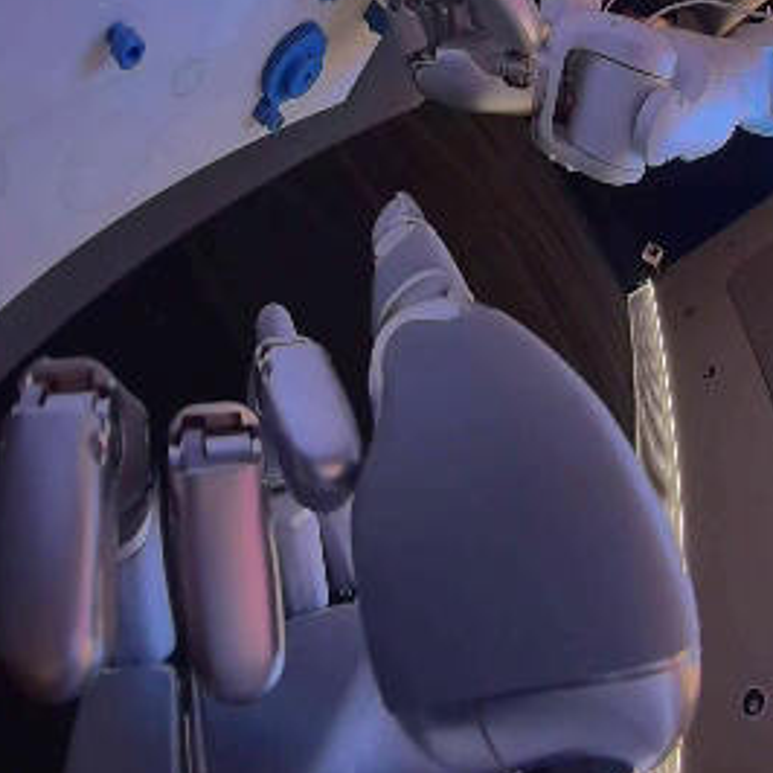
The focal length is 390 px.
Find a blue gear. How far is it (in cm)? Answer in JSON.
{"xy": [297, 59], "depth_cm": 25.1}
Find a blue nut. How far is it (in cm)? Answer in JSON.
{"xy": [126, 50], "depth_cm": 11.3}
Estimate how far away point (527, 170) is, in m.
2.02
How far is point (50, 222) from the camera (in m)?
0.17
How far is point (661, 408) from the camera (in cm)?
167.8
